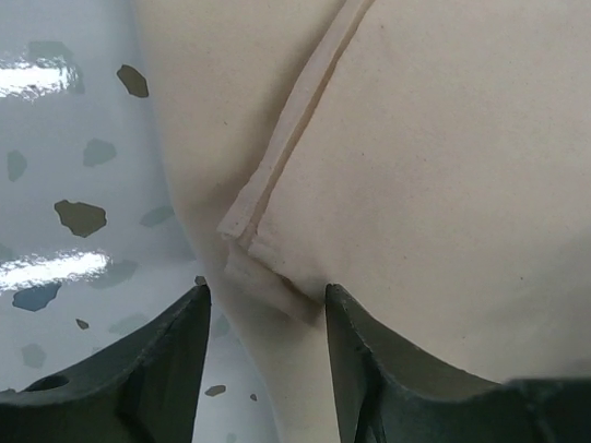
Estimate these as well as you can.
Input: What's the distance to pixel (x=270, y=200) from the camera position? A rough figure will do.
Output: The depth is 6 inches.
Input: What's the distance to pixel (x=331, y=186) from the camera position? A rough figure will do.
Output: The depth is 7 inches.
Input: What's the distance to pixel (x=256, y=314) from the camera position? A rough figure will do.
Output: The depth is 7 inches.
